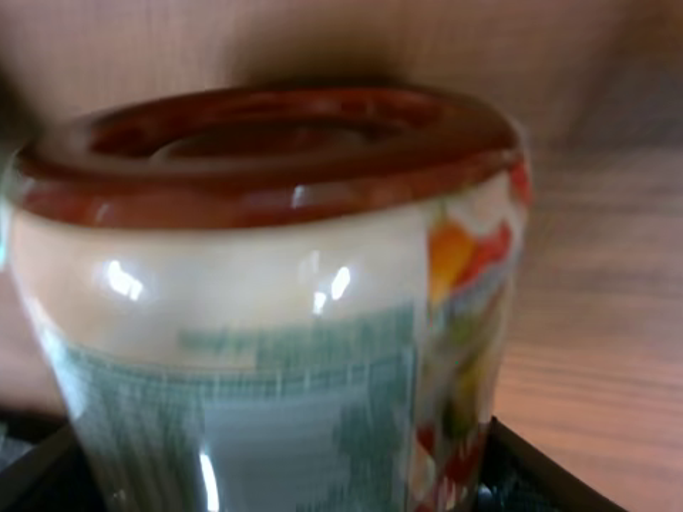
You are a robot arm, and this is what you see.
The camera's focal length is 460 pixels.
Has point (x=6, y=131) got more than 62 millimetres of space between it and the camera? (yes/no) yes
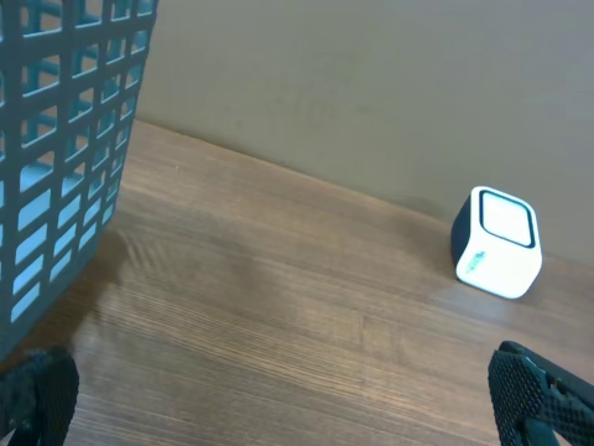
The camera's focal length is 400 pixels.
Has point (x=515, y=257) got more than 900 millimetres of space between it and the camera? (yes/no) no
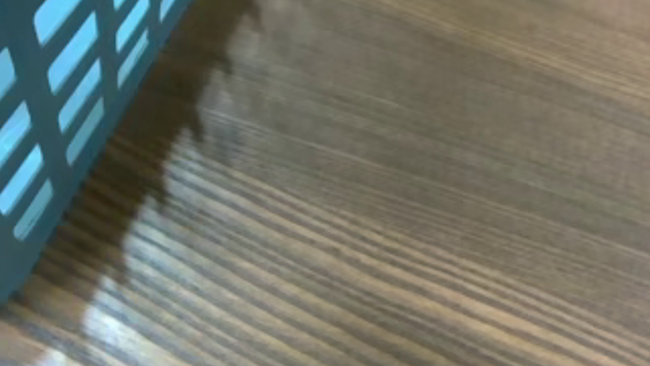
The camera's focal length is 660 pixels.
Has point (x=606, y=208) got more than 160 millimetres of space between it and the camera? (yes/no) yes
